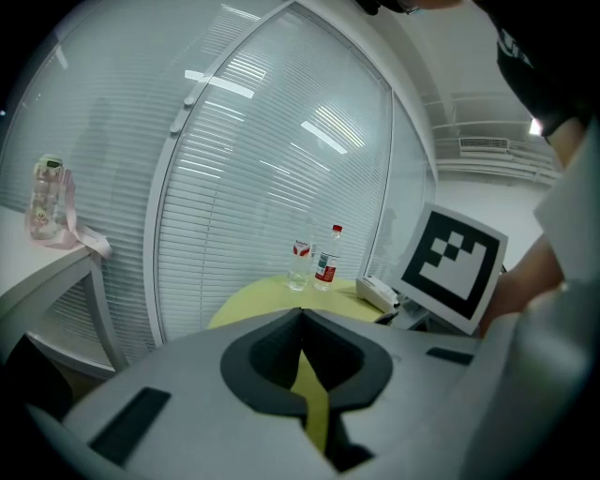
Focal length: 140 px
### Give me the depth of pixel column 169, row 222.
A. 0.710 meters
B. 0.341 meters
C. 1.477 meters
B

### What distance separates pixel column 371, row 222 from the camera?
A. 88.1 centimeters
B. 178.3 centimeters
A

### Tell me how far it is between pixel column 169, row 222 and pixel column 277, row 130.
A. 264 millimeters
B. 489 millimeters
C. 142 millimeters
B

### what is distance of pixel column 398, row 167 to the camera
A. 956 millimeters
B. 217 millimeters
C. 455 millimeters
A

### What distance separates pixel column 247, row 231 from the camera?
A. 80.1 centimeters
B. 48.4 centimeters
B

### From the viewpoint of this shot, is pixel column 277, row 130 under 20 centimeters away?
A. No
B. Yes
A

